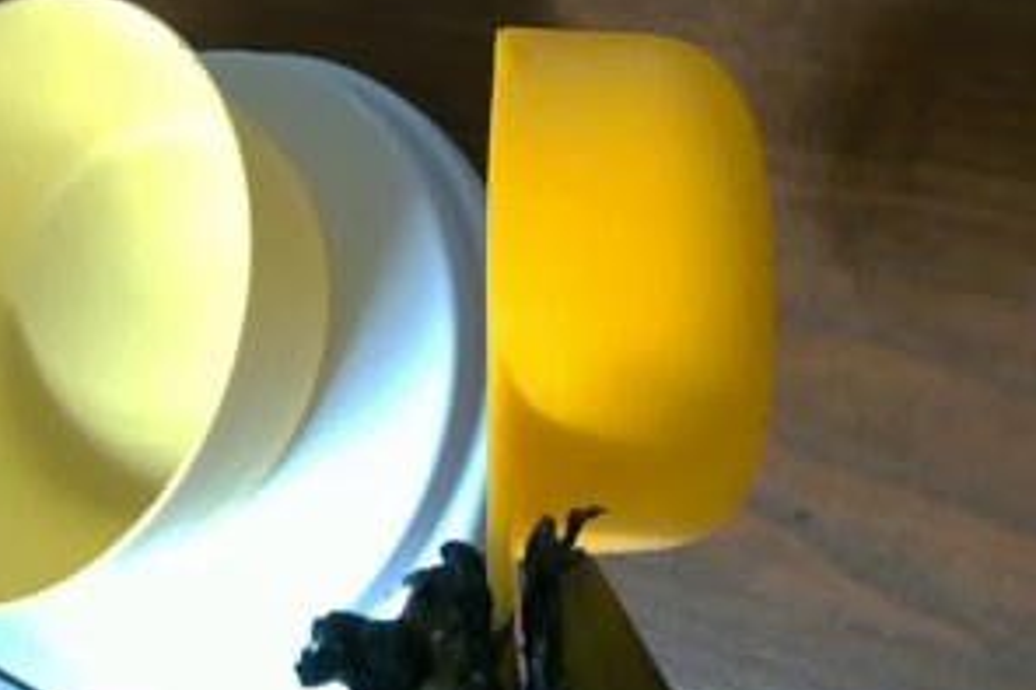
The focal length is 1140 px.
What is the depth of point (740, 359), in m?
0.124
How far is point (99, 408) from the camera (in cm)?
25.2
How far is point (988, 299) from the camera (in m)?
0.218
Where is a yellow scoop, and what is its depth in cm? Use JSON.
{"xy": [631, 222], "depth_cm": 12.4}
